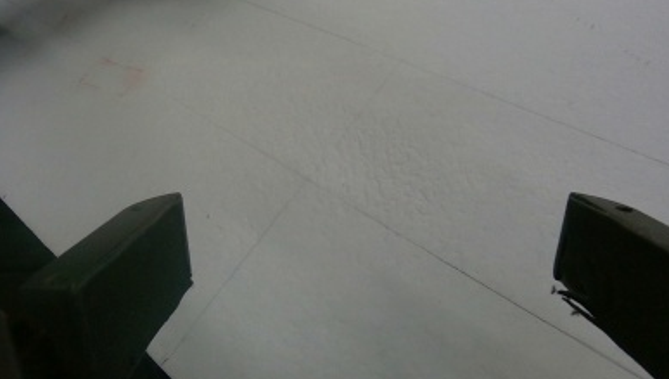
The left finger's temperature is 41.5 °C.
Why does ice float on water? Ice floats because it is less dense than liquid water.
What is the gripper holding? Nothing.
In this photo, does pixel (132, 333) lie less than 100 mm from the point the shot was taken from? Yes.
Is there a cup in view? No, there is no cup in view.
What's the range from the camera to pixel (279, 142)? Tell me briefly. It's 211 mm away.
Does the gap between the lens and the sheet at pixel (455, 270) exceed 100 mm? Yes.
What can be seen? Two dark gripper fingers, a pale surface with thin lines, faint reddish marks
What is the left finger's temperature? 41.5 °C
